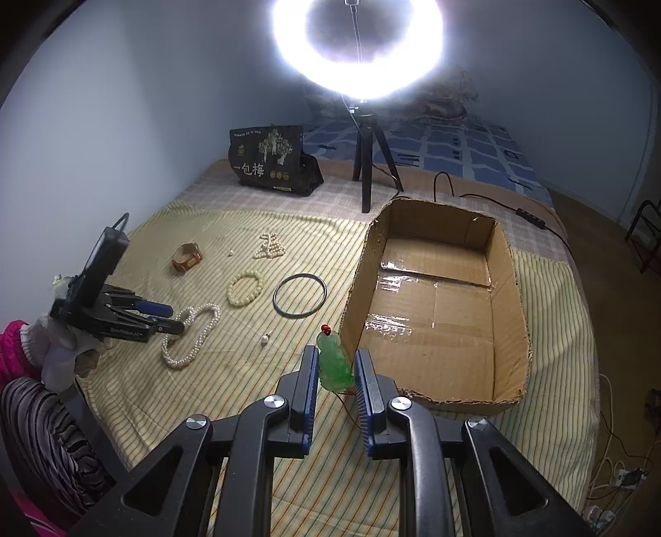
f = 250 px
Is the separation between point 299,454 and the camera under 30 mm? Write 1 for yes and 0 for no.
0
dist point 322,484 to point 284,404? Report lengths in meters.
0.175 m
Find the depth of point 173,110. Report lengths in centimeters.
46.9 cm
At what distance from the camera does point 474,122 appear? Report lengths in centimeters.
99.7 cm
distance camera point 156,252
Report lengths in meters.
0.431 m
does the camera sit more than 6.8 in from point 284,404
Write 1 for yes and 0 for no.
0
